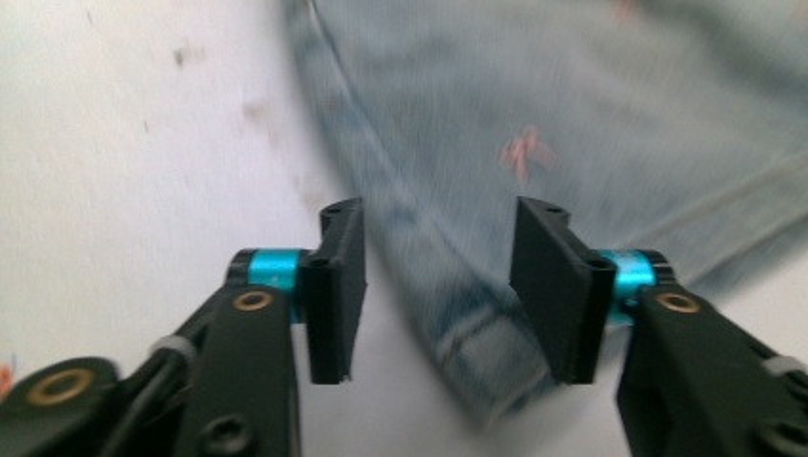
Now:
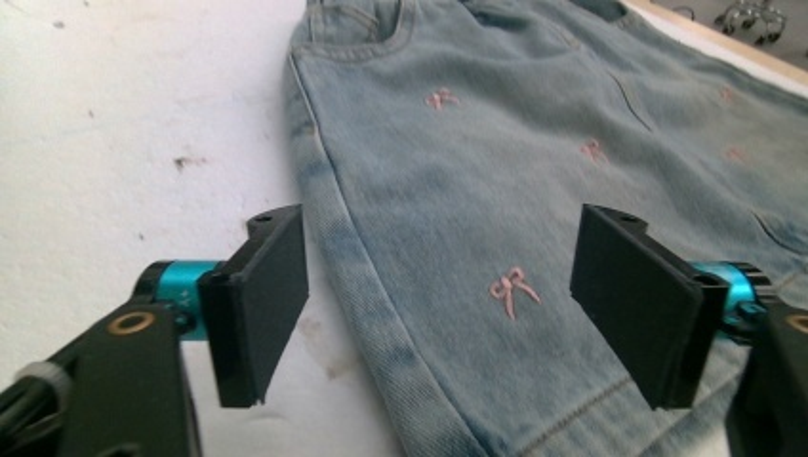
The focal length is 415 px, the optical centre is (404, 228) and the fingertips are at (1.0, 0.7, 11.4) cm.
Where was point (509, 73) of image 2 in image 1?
out of view
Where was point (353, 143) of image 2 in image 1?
[352, 18]
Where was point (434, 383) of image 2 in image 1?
[436, 239]
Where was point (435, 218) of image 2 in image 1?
[439, 83]
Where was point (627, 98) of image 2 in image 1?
out of view
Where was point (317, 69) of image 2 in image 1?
out of view
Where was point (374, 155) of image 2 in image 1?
[374, 27]
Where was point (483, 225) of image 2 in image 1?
[492, 87]
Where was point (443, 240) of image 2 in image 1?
[447, 103]
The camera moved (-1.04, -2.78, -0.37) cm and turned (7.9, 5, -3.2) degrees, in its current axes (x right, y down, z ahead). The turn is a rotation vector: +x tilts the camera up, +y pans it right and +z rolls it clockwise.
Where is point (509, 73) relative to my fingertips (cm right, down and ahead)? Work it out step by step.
In image 1: out of view, so can't triangulate
Estimated depth ≈ 22.6 cm
Right of the camera = (x − centre x) × depth / focal length = (509 − 404) × 22.6 / 415 = 5.7 cm
Down from the camera = (y − centre y) × depth / focal length = (73 − 228) × 22.6 / 415 = -8.4 cm
Offset = (right, down, depth) − fingertips = (5.7, -8.4, 22.6) − (1.0, 0.7, 11.4) = (4.7, -9.1, 11.2) cm
Would the fingertips close on that exact spot? no
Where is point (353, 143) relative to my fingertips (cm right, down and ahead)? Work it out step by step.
In image 1: (352, 18)
Lens distortion: small
With the camera's turn undone = (352, 18) rotated by (-7.9, -5, 3.2) degrees = (329, 80)
Parallax in y = 80 − 143 = -63 px
Pixels from centre = 80 − 228 = -148 px
Depth = (focal length × move down − pixels from centre × move ahead) / parallax = (415 × (-2.78) − (-148) × (-0.37)) / (-63) = (-1153.7 − 54.76) / (-63) = -1208.46 / (-63) = 19.2 cm
Right of the camera = (x − centre x) × depth / focal length = (353 − 404) × 19.2 / 415 = -2.4 cm
Down from the camera = (y − centre y) × depth / focal length = (143 − 228) × 19.2 / 415 = -3.9 cm
Offset = (right, down, depth) − fingertips = (-2.4, -3.9, 19.2) − (1.0, 0.7, 11.4) = (-3.4, -4.6, 7.8) cm
Would the fingertips close on that exact spot? no
